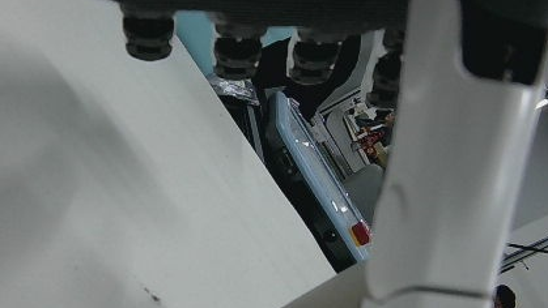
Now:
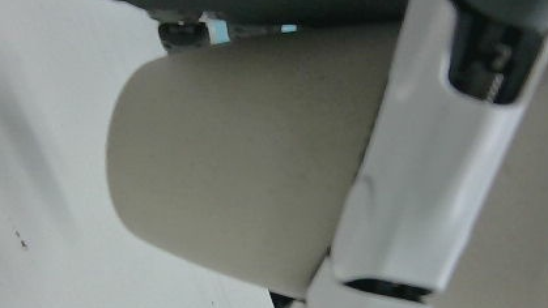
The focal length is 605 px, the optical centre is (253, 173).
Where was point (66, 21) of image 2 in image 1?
[91, 52]
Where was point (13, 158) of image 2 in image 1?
[112, 211]
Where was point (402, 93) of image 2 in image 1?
moved
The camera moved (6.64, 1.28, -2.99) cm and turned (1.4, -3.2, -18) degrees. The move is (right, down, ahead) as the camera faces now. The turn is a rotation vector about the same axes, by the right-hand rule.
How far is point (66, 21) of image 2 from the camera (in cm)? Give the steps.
In image 1: (91, 52)
Lens distortion: small
Without the rotation = (91, 52) rotated by (-1.4, 3.2, 18) degrees = (169, 30)
Parallax in x = 169 − 66 = 103 px
Pixels from centre = 169 − 253 = -84 px
Depth = (focal length × move right − pixels from centre × move ahead) / parallax = (605 × 6.64 − (-84) × (-2.99)) / 103 = (4017.2 − 251.16) / 103 = 3766.04 / 103 = 36.6 cm
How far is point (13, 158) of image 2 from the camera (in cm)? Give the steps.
In image 1: (112, 211)
Lens distortion: small
Without the rotation = (112, 211) rotated by (-1.4, 3.2, 18) degrees = (140, 185)
Parallax in x = 140 − 13 = 127 px
Pixels from centre = 140 − 253 = -113 px
Depth = (focal length × move right − pixels from centre × move ahead) / parallax = (605 × 6.64 − (-113) × (-2.99)) / 127 = (4017.2 − 337.87) / 127 = 3679.33 / 127 = 29.0 cm
